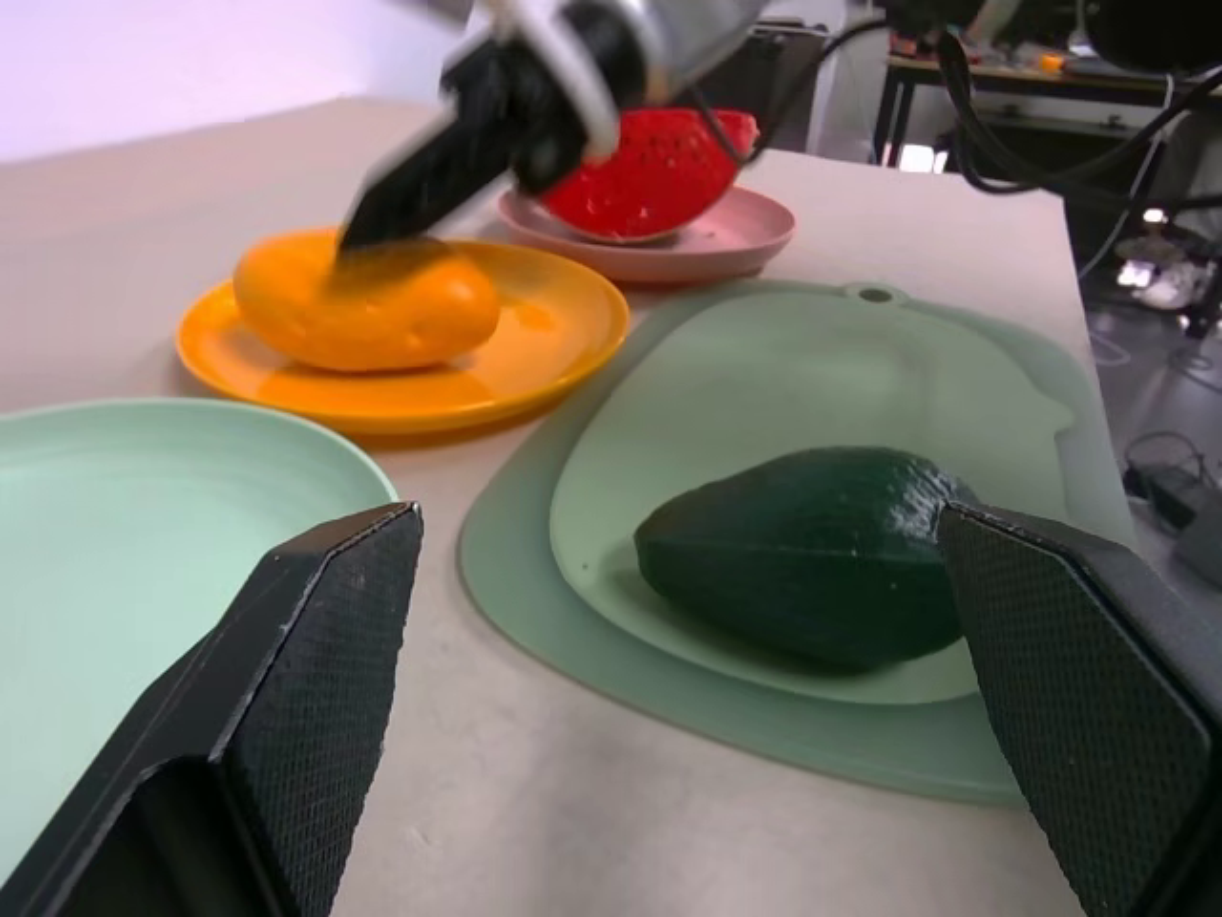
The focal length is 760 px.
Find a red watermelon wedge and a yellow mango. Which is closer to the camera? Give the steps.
Red watermelon wedge: at (650, 169), depth: about 46.1 cm
Yellow mango: at (369, 302), depth: about 29.2 cm
Depths: 29.2 < 46.1
Closer: yellow mango
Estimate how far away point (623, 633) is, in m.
0.205
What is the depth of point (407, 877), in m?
0.152
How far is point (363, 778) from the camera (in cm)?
8.0
